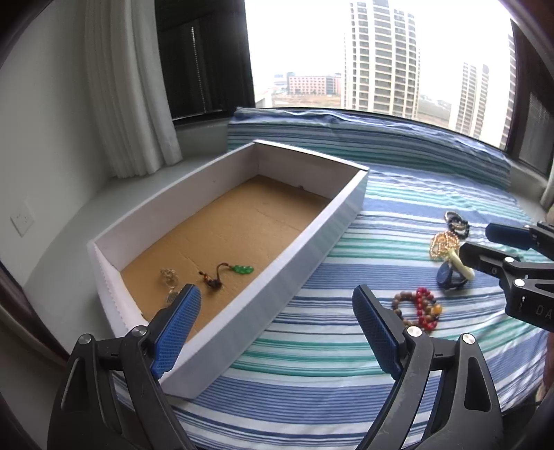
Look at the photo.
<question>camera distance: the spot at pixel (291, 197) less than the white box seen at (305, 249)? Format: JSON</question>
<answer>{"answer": false}</answer>
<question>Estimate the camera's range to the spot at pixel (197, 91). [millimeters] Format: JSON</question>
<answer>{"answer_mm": 716}</answer>
